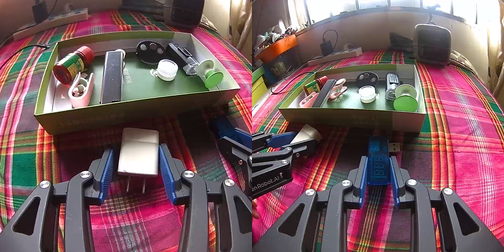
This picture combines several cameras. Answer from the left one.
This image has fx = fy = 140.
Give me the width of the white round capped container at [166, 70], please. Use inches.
1.1 inches.

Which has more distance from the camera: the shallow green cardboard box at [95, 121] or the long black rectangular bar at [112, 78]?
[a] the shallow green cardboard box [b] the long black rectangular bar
[b]

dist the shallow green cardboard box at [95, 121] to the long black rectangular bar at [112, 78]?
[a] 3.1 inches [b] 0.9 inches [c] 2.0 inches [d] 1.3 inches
[c]

